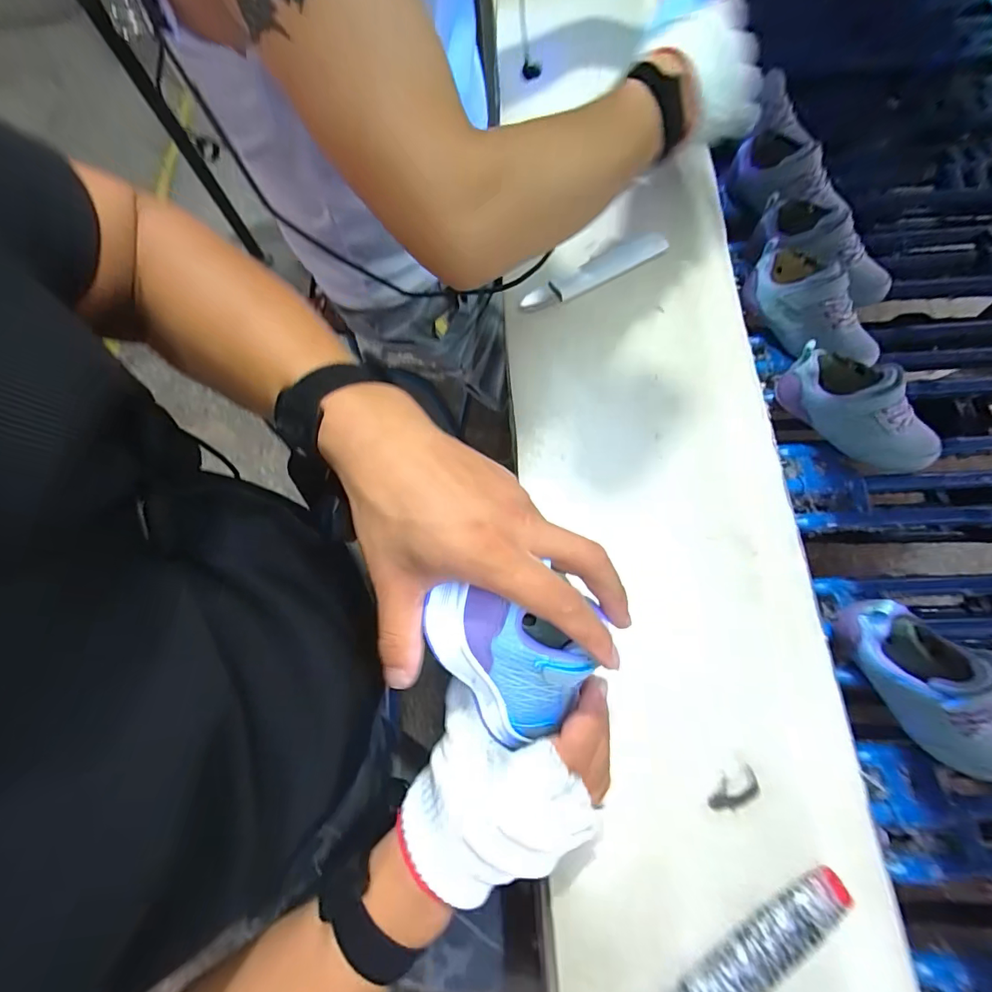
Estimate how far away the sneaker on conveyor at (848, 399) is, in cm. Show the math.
Edge pixels: (799, 356), (935, 462)
Actual span across the line of sight ≈ 16.8 cm
Apparent span = √((935 - 799)² + (462 - 356)²) = 172 px
Focal length ≈ 460 px
Distance = focal length · actual span / apparent span = 460 · 16.8 / 172 = 44.9 cm
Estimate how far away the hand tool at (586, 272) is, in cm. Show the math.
Edge pixels: (521, 310), (663, 237)
Actual span across the line of sight ≈ 16.6 cm
Apparent span = √((663 - 521)² + (310 - 237)²) = 160 px
Distance = focal length · actual span / apparent span = 460 · 16.6 / 160 = 47.7 cm
